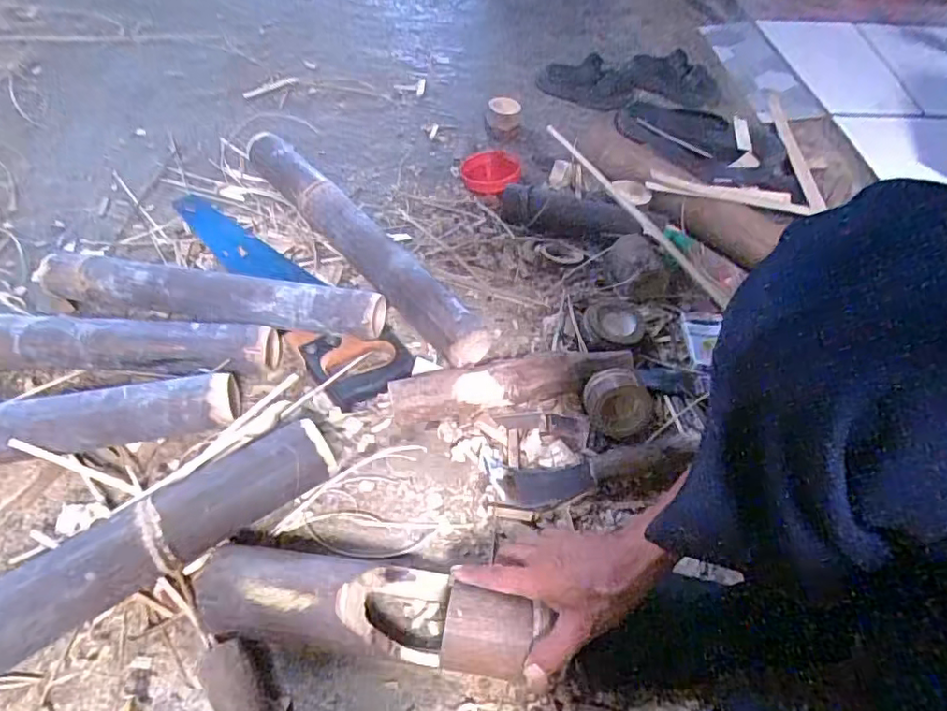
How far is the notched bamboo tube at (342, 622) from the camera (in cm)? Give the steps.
Edges: (192, 581), (537, 635)
True size ≈ 31.5 cm
Size in pixels = sqrt((537 - 192)^2 + (635 - 581)^2) = 349 px
Focal length ≈ 570 px
Depth = focal length * true size / size in pixels = 570 * 31.5 / 349 = 51.4 cm
